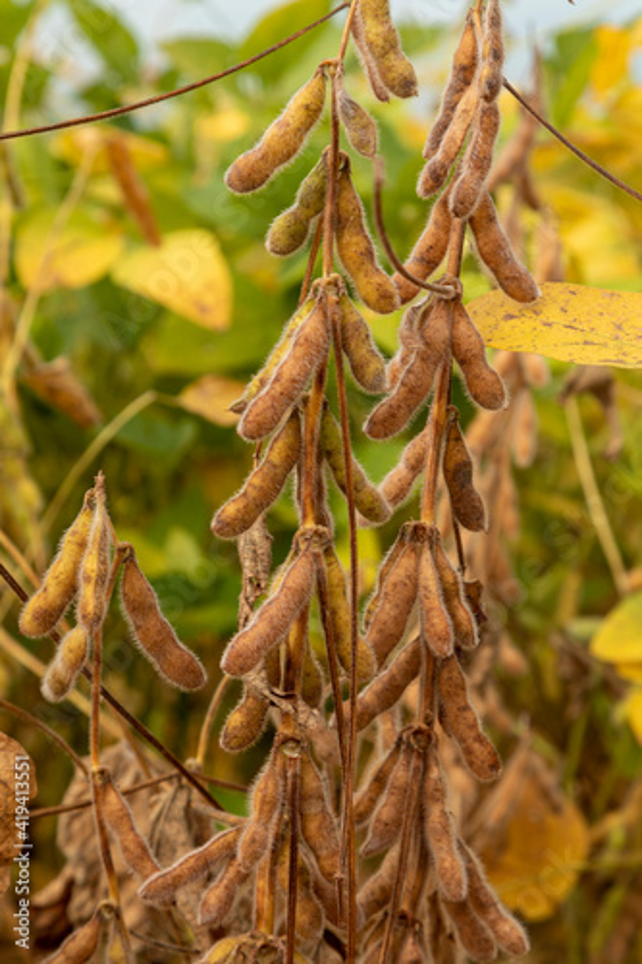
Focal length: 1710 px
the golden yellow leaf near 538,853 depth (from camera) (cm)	76
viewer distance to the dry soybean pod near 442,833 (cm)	46
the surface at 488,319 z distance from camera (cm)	48
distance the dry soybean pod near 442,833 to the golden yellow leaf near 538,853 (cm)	31
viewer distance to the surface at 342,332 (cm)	44
